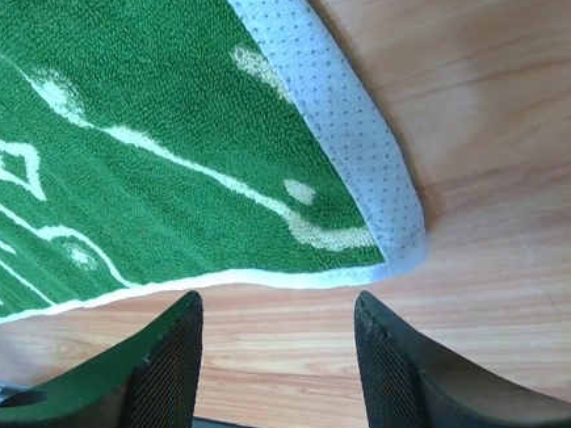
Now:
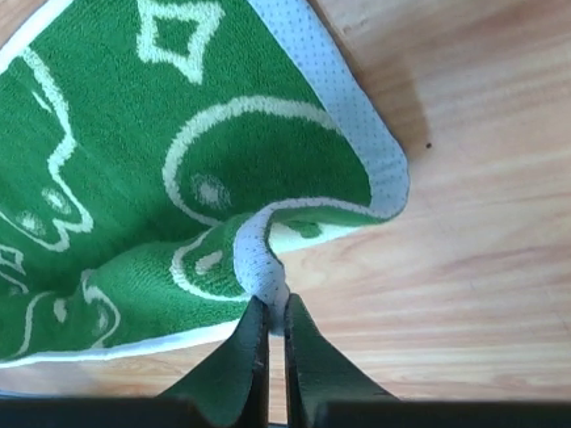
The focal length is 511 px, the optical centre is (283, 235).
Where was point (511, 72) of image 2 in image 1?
out of view
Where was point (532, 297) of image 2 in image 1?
[502, 252]
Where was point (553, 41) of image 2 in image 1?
out of view
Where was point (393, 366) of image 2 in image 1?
[332, 355]
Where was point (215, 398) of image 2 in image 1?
on the gripper
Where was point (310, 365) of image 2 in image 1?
on the gripper
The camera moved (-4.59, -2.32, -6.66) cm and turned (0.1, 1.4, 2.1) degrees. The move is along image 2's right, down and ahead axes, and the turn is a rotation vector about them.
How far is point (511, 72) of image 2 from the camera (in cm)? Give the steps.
In image 1: out of view, so can't triangulate
Depth ≈ 15.2 cm
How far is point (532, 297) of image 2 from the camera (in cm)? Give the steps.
In image 1: (502, 252)
Lens distortion: small
Without the rotation = (502, 252) rotated by (-0.1, -1.4, -2.1) degrees = (488, 245)
Disparity in y = 245 − 297 = -52 px
Pixels from centre = 245 − 235 = 10 px
Depth = (focal length × move down − pixels from centre × move ahead) / disparity = (511 × (-2.32) − 10 × (-6.66)) / (-52) = (-1185.52 − (-66.6)) / (-52) = -1118.92 / (-52) = 21.5 cm
